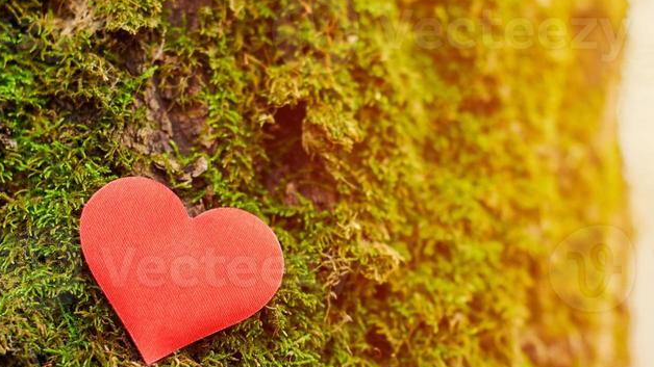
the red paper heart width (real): 50 mm
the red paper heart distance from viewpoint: 238 mm
